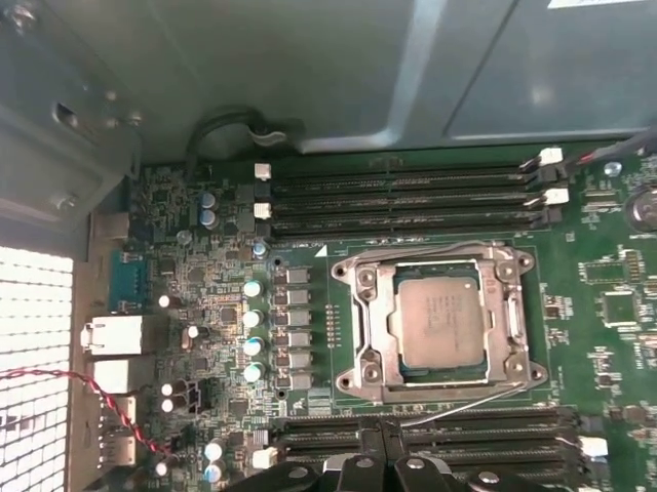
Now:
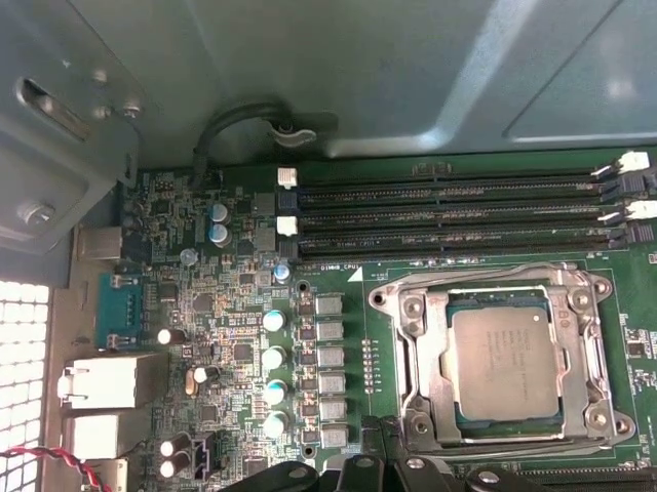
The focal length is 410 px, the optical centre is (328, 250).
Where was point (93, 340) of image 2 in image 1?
[107, 304]
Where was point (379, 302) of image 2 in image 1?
[340, 274]
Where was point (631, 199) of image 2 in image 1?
[547, 187]
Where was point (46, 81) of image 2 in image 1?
[71, 102]
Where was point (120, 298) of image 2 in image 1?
[128, 271]
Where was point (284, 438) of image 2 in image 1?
[262, 383]
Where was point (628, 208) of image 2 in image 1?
[545, 195]
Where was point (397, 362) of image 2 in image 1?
[354, 322]
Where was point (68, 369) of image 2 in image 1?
[88, 324]
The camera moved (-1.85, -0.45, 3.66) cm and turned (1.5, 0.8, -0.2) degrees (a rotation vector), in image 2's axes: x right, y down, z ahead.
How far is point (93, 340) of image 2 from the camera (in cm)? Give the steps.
Same point in image 1: (107, 304)
Lens distortion: small
With the camera's turn undone = (107, 304) rotated by (-1.5, -0.8, 0.2) degrees = (98, 315)
Disparity in y = 315 - 340 = -25 px
Pixels from centre = 315 - 250 = 65 px
Depth = (focal length * move down - pixels from centre * move ahead) / disparity = (410 * (-0.45) - 65 * 3.66) / (-25) = (-184.5 - 237.9) / (-25) = -422.4 / (-25) = 16.9 cm
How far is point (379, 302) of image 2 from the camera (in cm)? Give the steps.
Same point in image 1: (340, 274)
Lens distortion: small
With the camera's turn undone = (340, 274) rotated by (-1.5, -0.8, 0.2) degrees = (334, 285)
Disparity in x = 334 - 379 = -45 px
Pixels from centre = 334 - 328 = 6 px
Depth = (focal length * move right - pixels from centre * move ahead) / disparity = (410 * (-1.85) - 6 * 3.66) / (-45) = (-758.5 - 21.96) / (-45) = -780.46 / (-45) = 17.3 cm
